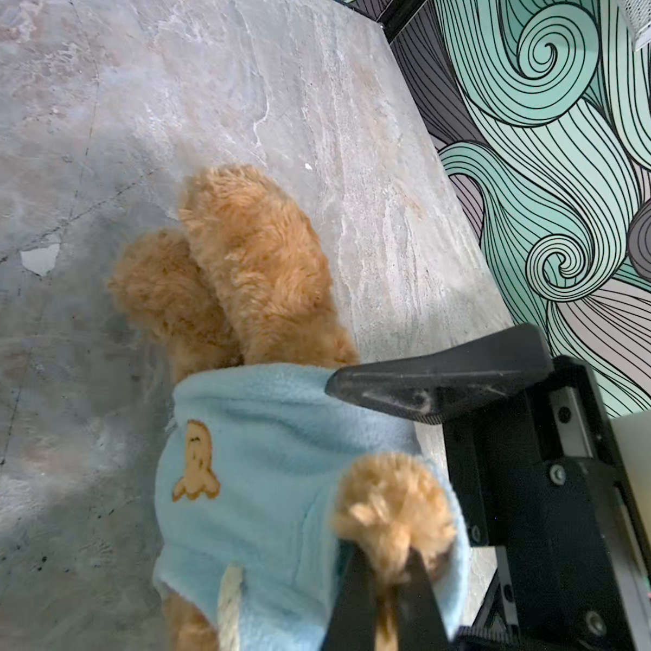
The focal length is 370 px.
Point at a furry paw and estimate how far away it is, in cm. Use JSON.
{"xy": [393, 508], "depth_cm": 8.2}
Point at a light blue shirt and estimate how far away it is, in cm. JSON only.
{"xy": [260, 467], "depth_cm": 13.1}
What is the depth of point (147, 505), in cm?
20.6
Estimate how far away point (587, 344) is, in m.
0.649
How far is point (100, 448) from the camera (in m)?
0.200
